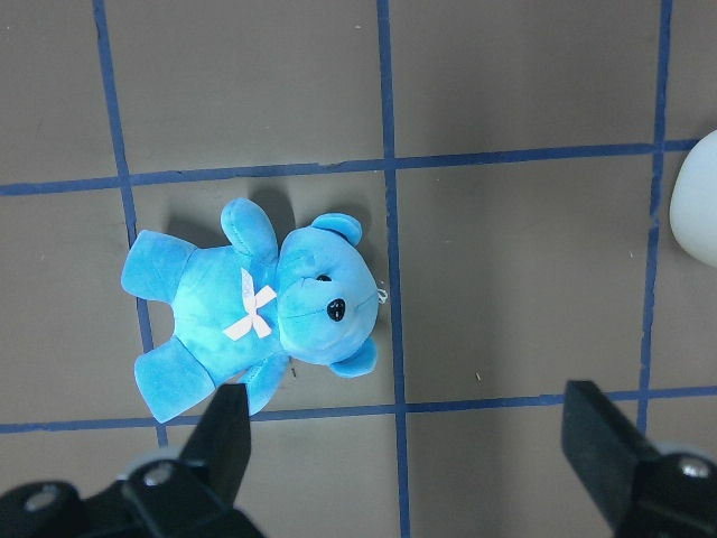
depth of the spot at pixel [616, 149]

roughly 46.4 cm

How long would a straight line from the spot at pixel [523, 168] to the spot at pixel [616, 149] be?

roughly 8.4 cm

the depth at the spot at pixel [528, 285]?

roughly 48.1 cm

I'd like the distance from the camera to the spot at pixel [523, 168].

roughly 46.6 cm

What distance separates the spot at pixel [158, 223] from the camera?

roughly 47.3 cm

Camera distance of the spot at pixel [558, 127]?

roughly 46.1 cm

